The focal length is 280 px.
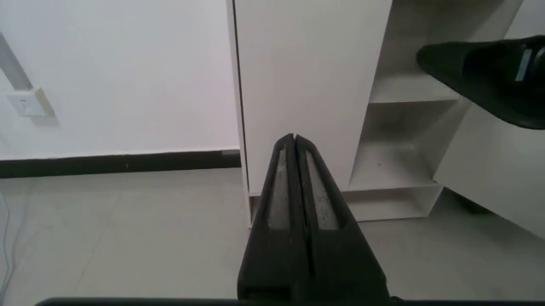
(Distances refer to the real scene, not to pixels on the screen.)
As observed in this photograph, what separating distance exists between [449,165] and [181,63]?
71.5 centimetres

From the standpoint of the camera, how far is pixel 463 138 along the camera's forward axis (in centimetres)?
60.9

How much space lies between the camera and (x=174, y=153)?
862 mm

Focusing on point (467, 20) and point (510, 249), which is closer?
point (467, 20)

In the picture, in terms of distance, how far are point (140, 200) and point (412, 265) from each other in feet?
2.54

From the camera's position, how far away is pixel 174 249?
71.1cm

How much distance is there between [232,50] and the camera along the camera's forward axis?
1.456 feet

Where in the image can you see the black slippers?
(485, 72)

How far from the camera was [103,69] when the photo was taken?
0.71 meters

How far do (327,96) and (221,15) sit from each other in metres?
0.34

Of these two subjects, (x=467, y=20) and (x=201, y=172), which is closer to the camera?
(x=467, y=20)

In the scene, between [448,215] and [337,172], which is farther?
[448,215]

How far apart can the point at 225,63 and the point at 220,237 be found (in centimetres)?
46.1

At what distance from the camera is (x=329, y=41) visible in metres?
0.46

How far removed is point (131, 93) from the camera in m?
0.75

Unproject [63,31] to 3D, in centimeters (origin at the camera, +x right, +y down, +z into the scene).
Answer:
(-49.8, -30.0, 65.5)

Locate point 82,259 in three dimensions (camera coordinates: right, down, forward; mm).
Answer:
(-476, 261, 688)

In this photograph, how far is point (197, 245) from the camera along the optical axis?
71.9 centimetres
